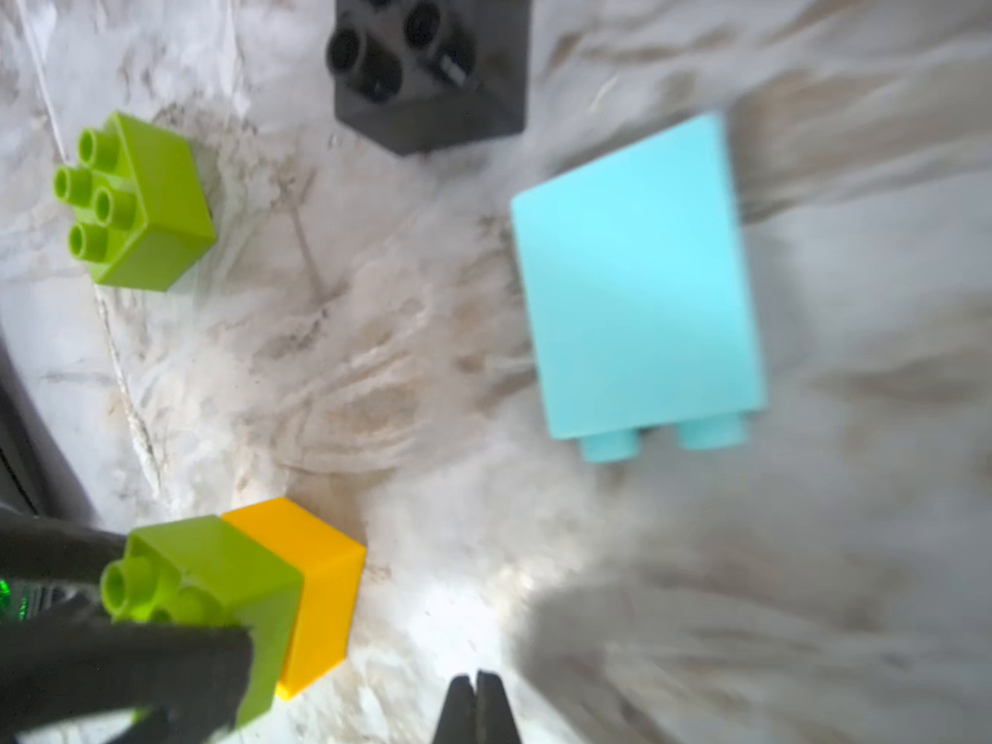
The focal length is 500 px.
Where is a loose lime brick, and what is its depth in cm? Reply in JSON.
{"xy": [144, 204], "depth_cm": 12.8}
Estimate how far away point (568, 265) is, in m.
0.079
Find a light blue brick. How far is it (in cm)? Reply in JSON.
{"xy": [637, 282], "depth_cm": 7.4}
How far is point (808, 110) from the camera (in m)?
0.075
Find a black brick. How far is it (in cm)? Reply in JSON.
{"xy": [428, 58], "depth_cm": 7.9}
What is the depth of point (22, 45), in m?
0.190
